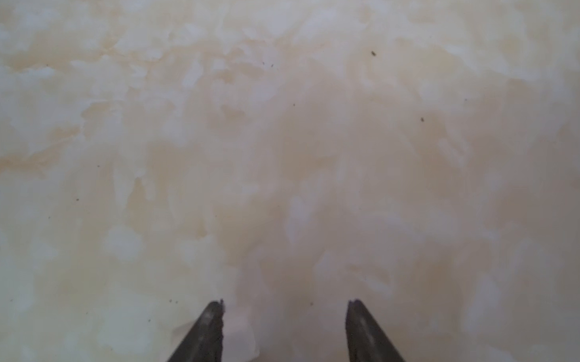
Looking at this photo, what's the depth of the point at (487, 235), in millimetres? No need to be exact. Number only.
120
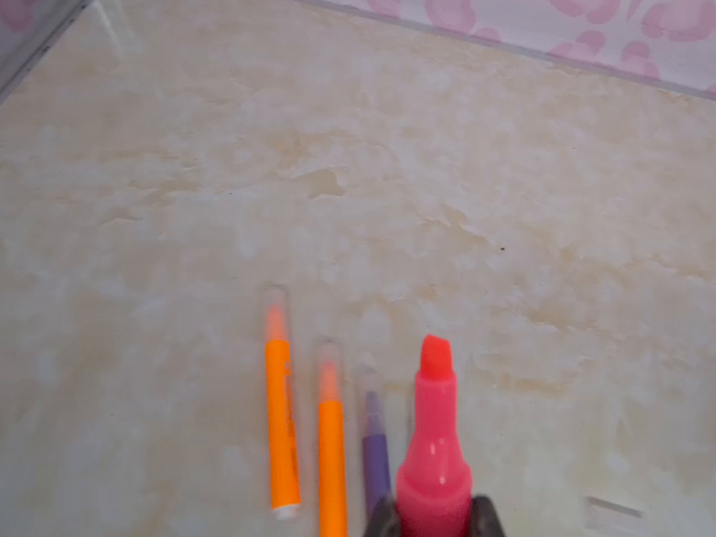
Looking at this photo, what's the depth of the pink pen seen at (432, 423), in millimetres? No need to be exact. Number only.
80
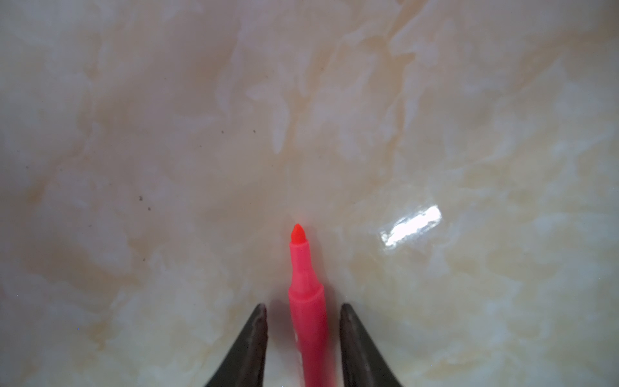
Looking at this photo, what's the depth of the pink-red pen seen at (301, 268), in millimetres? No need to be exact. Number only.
88
